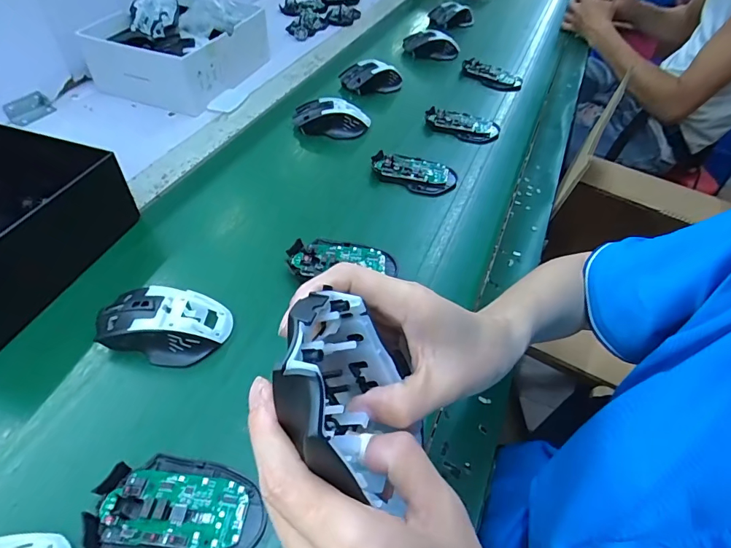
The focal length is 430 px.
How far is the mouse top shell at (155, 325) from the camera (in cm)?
39.2
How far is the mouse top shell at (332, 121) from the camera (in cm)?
66.0
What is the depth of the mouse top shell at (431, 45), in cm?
86.8
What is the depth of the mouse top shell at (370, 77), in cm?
76.1
